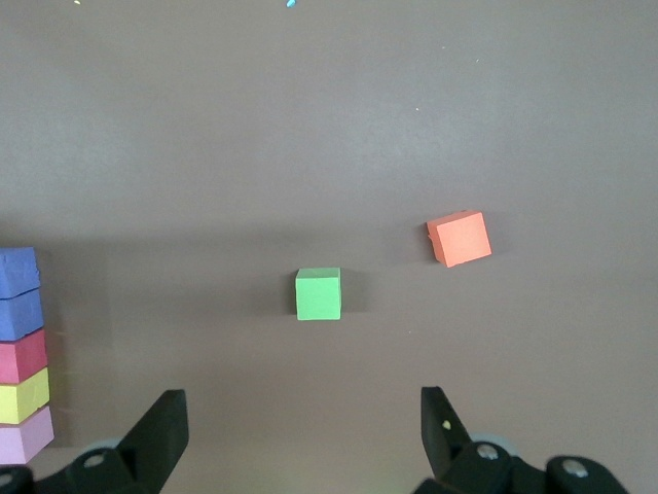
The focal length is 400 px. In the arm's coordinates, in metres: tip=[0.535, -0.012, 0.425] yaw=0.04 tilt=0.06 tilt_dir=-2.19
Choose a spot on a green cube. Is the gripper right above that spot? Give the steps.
Green cube: pixel (318, 292)
Spot straight below the gripper: (332, 240)
Gap right in the picture ~ -0.020 m
Gap up in the picture ~ -0.063 m
Picture right, in the arm's axes = (cos(yaw), sin(yaw)) = (cos(0.04), sin(0.04)) = (0.999, 0.040)
Picture up, in the arm's axes = (-sin(yaw), cos(yaw)) = (-0.040, 0.999)
Move = gap right * picture right + gap up * picture up = -0.020 * (0.999, 0.040) + (-0.063) * (-0.040, 0.999) = (-0.017, -0.064) m
Target = tip + move = (0.535, -0.012) + (-0.017, -0.064) = (0.518, -0.076) m
Length of the move = sqrt((-0.017)**2 + (-0.064)**2) = 0.066 m
Lined up (within 0.02 m)? 0.066 >= 0.02, so no
